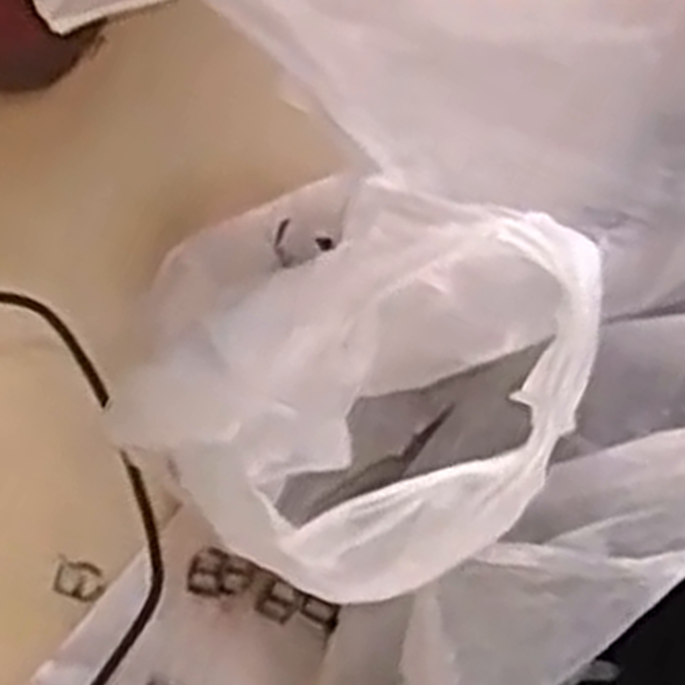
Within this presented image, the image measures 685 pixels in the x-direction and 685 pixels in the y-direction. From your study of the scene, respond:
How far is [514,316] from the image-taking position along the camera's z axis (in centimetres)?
40.6

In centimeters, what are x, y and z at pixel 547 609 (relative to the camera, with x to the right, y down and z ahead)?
(5.5, 7.2, 36.9)

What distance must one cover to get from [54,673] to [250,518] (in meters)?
0.329

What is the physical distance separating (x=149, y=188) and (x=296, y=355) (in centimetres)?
39.1

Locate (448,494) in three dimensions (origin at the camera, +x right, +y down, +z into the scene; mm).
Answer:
(22, 31, 288)

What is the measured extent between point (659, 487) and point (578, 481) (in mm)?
32

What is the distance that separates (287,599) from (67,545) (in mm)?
102

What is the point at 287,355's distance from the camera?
1.051 ft

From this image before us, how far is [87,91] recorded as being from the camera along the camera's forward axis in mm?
715

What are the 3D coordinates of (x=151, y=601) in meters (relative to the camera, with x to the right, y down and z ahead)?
(-0.085, 0.115, 0.625)

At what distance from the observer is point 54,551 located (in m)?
0.633

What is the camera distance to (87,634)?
0.624 meters

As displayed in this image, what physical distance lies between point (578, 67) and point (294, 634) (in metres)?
0.288

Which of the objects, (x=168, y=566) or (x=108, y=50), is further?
(x=108, y=50)

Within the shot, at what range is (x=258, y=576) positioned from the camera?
2.041 ft

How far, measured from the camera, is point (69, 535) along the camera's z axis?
2.085 ft

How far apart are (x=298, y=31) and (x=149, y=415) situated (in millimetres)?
111

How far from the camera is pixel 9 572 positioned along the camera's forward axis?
63.2cm

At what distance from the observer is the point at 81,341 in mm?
625
